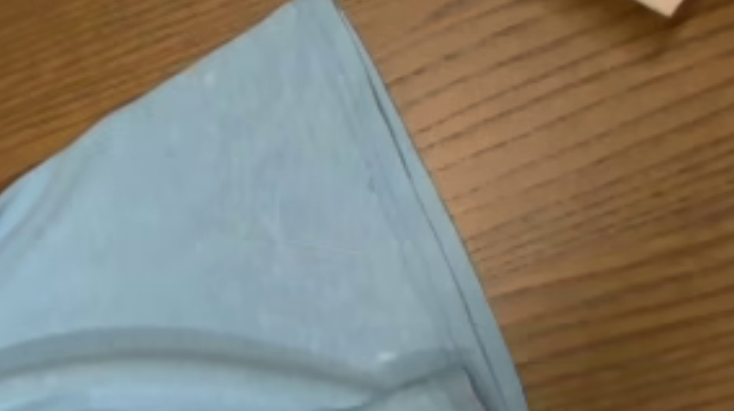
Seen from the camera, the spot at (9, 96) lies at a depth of 0.37 meters.
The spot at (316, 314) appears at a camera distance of 0.34 meters.
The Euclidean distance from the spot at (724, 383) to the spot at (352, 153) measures 0.17 meters.
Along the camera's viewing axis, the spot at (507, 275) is 0.34 meters out.
